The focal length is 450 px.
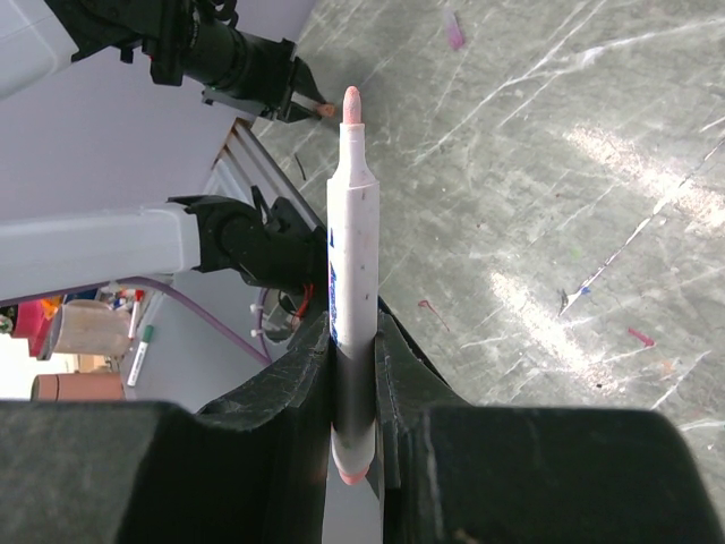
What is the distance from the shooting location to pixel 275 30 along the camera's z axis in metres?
0.61

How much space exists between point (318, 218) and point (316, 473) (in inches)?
17.21

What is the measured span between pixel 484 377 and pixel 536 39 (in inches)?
10.87

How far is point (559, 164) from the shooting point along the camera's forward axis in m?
0.33

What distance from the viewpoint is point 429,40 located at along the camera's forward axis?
0.44 meters

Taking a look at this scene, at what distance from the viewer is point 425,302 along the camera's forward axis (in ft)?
1.30

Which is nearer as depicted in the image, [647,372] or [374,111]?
[647,372]

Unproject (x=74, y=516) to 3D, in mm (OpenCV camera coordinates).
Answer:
(-20, 16, 29)

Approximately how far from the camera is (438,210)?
401 mm

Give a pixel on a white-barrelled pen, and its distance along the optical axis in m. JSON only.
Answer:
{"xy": [352, 227], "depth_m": 0.104}

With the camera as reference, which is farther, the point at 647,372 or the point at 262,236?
the point at 262,236

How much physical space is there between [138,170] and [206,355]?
0.29m

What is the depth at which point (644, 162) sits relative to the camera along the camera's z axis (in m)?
0.29

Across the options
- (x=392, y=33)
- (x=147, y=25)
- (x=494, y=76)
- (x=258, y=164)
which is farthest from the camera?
(x=258, y=164)

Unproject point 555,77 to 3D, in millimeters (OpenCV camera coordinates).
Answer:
(143, -149, 342)

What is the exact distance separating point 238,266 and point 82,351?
0.56m

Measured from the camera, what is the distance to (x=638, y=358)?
27.9 cm

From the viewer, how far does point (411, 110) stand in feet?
1.44
